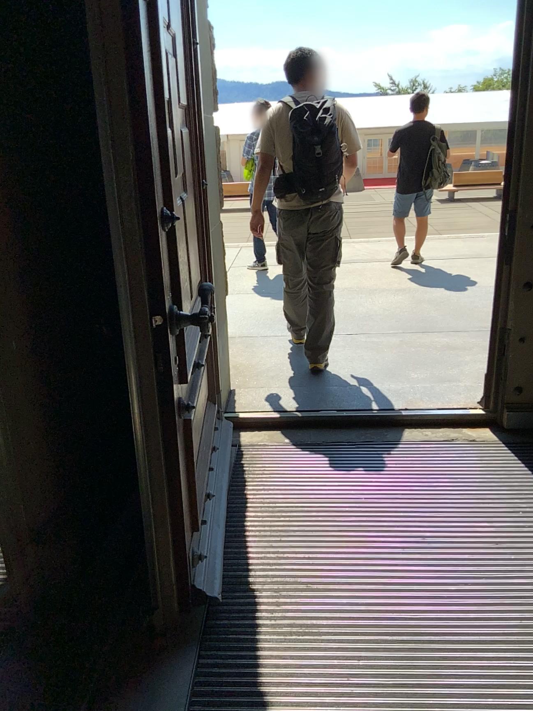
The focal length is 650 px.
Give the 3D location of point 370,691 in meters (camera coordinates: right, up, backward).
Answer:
(0.28, -0.89, -1.73)

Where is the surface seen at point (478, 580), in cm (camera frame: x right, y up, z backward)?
(69, -73, -213)

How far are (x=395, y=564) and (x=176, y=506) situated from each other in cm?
83

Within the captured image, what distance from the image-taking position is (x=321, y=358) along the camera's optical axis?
3940 mm

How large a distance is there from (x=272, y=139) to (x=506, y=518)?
2384mm

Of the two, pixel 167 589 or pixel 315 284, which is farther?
pixel 315 284

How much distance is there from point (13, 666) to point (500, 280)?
2.48m

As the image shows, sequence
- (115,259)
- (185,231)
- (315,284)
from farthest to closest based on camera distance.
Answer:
(315,284) → (185,231) → (115,259)

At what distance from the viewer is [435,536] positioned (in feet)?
7.72

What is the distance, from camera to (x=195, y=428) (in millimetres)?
1976

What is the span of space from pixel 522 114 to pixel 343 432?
160 centimetres

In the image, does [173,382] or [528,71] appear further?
[528,71]

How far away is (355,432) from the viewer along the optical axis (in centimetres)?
315

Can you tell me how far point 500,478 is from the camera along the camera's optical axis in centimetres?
273

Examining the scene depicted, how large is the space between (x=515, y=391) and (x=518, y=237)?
755 mm

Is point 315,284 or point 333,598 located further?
point 315,284

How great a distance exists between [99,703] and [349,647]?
27.6 inches

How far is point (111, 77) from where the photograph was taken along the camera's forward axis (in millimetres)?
1437

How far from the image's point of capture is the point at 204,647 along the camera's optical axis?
6.20ft

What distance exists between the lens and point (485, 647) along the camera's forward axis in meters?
1.86

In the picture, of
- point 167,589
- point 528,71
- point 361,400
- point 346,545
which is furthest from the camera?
point 361,400

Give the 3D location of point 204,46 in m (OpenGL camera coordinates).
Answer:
(-0.17, 0.82, -1.75)

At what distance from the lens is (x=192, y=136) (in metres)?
1.73
